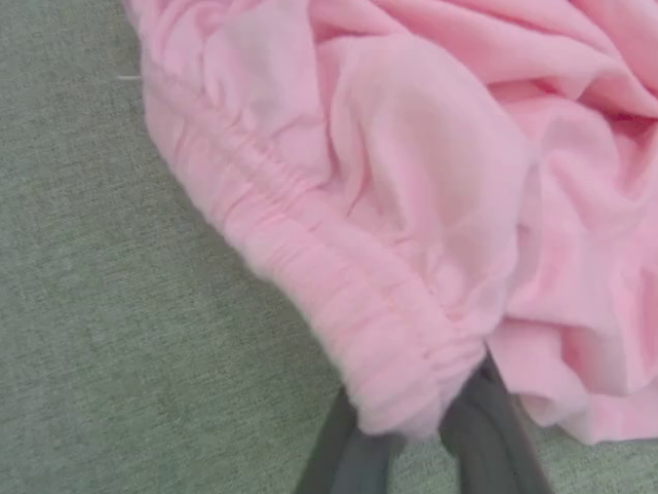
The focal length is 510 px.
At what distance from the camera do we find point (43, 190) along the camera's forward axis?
16.3cm

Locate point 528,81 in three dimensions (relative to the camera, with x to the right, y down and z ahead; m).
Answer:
(0.064, -0.054, 0.160)

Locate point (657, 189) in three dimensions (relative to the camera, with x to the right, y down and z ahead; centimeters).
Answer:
(10.5, -1.9, 15.2)

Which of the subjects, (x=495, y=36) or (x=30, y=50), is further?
(x=30, y=50)

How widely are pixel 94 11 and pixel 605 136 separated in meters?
0.176

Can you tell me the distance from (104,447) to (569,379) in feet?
0.421

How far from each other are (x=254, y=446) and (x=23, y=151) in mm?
113

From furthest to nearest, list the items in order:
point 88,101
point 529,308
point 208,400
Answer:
point 88,101
point 208,400
point 529,308

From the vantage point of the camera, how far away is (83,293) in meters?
0.154

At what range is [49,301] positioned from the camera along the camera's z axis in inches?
6.02

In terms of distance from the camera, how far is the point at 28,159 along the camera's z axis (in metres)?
0.166

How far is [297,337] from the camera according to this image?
0.151 meters

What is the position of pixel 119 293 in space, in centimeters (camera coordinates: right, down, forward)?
(-6.0, 1.3, 15.4)

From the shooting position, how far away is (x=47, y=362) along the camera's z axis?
0.148 meters

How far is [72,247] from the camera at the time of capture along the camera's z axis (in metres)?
0.158

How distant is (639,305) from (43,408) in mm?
173

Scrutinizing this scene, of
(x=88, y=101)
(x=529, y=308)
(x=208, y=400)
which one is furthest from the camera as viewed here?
(x=88, y=101)

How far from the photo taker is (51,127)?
169mm

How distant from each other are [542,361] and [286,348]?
0.073 meters

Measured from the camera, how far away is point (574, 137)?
0.512 ft

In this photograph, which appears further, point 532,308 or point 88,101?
point 88,101

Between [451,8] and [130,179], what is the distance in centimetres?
10.9
